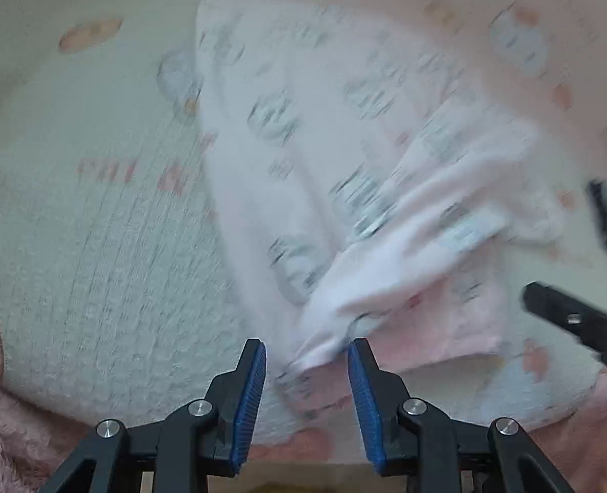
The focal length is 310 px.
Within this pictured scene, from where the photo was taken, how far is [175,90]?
200 millimetres

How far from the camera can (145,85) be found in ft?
0.643

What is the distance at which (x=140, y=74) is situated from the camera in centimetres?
19.8

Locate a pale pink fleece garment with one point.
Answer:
[337, 159]

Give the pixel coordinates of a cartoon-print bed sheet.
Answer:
(83, 261)

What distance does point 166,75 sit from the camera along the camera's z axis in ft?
0.666
